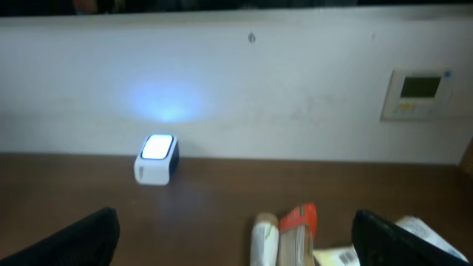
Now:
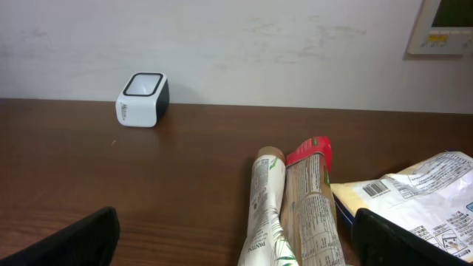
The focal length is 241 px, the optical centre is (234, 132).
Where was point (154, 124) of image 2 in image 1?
[167, 182]
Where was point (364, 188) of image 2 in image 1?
[340, 256]
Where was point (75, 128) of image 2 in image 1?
[99, 187]
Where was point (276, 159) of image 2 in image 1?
[270, 227]
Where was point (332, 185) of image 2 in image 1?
[315, 253]
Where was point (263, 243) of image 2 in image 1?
out of view
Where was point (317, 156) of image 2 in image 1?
[303, 228]
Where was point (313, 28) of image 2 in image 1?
[302, 97]
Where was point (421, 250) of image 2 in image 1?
on the gripper
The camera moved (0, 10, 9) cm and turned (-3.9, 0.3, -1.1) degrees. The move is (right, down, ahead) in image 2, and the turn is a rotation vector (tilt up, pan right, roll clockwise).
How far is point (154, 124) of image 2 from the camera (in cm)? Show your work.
Same point in image 1: (167, 182)
Lens distortion: small
Without the rotation = (167, 182) rotated by (3.9, -0.3, 1.1) degrees = (166, 164)
Shift in y = 164 − 124 = 40 px
Pixels from centre = 164 − 132 = 32 px
Depth = (focal length × move down − pixels from centre × move ahead) ÷ shift = (241 × 10 − 32 × 9) ÷ 40 = (2410 − 288) ÷ 40 = 2122 ÷ 40 = 53.0 cm
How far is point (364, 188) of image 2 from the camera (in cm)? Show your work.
Same point in image 1: (340, 256)
Lens distortion: small
Without the rotation = (340, 256) rotated by (3.9, -0.3, 1.1) degrees = (333, 238)
Shift in y = 238 − 188 = 50 px
Pixels from centre = 238 − 132 = 106 px
Depth = (focal length × move down − pixels from centre × move ahead) ÷ shift = (241 × 10 − 106 × 9) ÷ 50 = (2410 − 954) ÷ 50 = 1456 ÷ 50 = 29.1 cm
